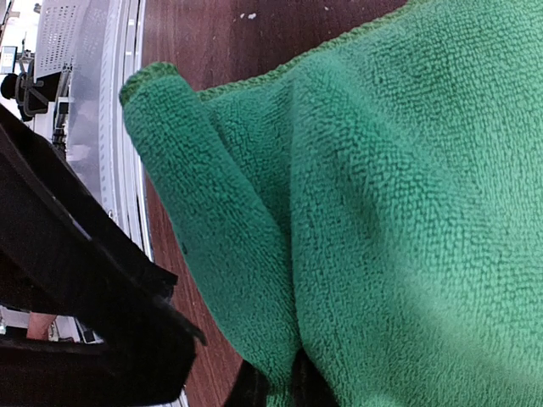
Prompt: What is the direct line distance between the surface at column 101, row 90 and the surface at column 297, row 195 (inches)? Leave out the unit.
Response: 12.5

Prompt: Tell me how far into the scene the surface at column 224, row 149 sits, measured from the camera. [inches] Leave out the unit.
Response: 2.9

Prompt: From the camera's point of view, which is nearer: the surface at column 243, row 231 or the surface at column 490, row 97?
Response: surface at column 490, row 97

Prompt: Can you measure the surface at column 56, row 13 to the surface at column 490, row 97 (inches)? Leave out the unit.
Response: 29.2

